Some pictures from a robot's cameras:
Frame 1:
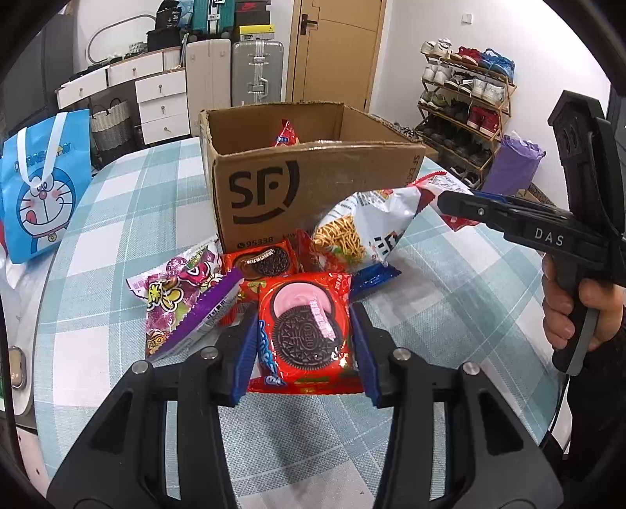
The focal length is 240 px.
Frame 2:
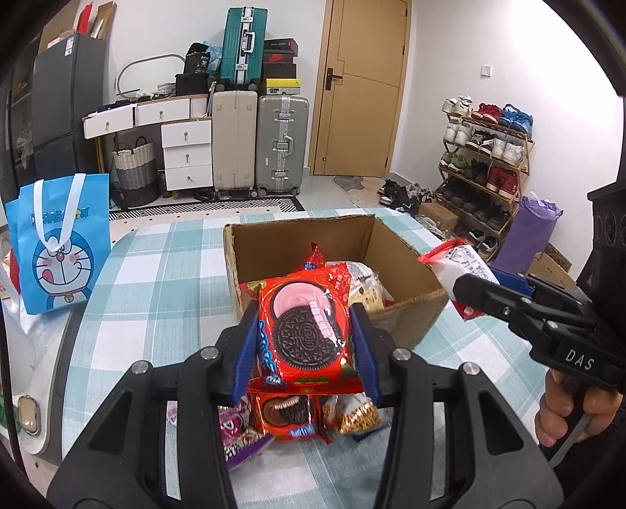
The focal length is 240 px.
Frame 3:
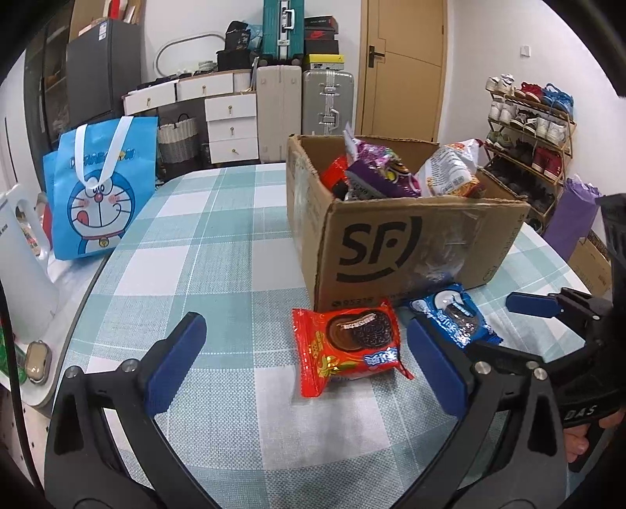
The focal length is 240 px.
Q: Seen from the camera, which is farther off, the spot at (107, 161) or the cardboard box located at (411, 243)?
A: The spot at (107, 161).
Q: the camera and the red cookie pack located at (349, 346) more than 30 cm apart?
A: No.
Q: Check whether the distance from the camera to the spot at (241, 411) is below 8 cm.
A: No.
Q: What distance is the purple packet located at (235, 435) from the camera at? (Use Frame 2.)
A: About 13.0 cm.
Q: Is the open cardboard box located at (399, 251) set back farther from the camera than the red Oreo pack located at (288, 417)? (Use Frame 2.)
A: Yes.
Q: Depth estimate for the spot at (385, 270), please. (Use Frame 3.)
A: About 15.6 cm.
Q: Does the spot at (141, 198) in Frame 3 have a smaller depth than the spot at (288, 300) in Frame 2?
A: No.
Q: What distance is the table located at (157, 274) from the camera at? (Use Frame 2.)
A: About 32.7 cm.
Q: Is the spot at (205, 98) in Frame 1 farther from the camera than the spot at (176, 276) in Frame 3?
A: Yes.
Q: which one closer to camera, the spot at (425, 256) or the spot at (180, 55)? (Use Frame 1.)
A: The spot at (425, 256).
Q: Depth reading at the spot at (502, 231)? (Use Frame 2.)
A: About 120.7 cm.
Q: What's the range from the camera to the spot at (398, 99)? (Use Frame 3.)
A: About 212.2 cm.
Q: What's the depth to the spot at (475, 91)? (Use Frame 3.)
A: About 165.8 cm.
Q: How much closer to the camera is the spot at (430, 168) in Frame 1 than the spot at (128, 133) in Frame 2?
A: 113.7 cm.
